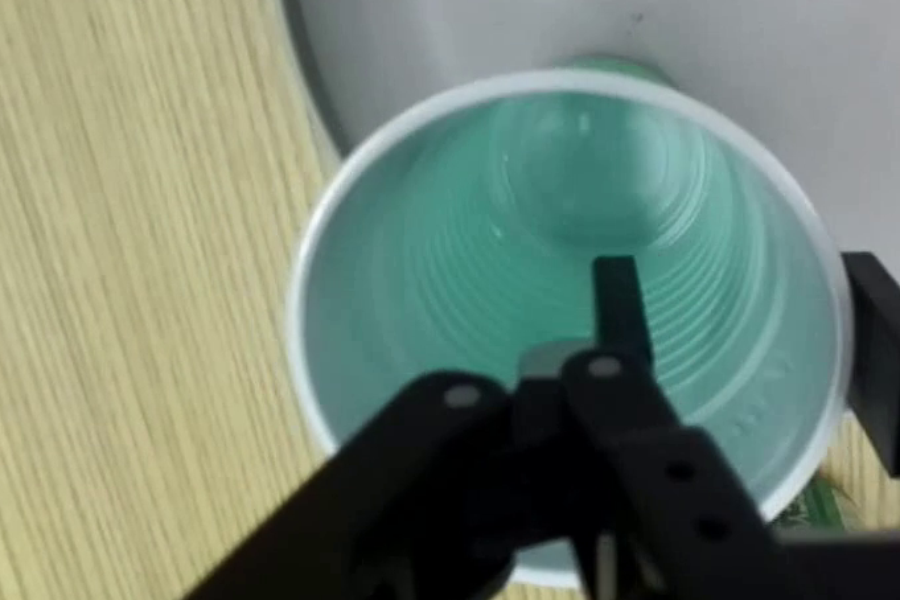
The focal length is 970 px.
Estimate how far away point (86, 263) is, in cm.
29.3
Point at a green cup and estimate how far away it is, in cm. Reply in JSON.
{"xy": [543, 169], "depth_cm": 25.5}
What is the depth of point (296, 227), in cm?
28.5
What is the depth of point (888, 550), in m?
0.10
